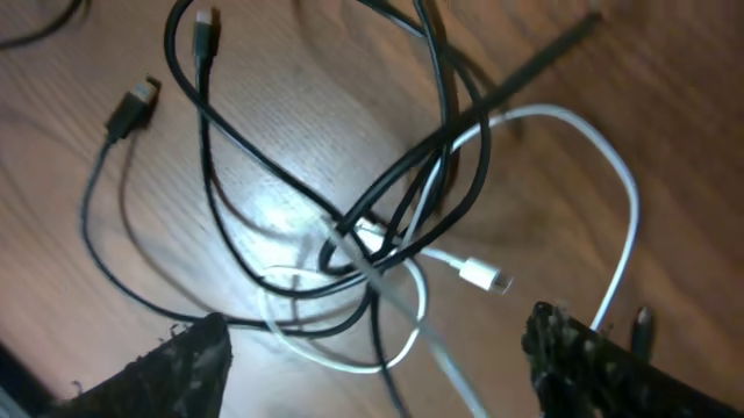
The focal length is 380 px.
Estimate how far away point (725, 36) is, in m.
0.169
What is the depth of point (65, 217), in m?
0.278
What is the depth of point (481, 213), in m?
0.209
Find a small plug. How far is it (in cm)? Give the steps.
Location: (130, 116)
Endpoints: (113, 141), (154, 80)
Apparent size = √((154 - 113)² + (141 - 80)²) = 73 px
Actual size ≈ 5.0 cm
Distance from the camera = focal length · actual size / apparent size = 380 · 5.0 / 73 = 26.0 cm
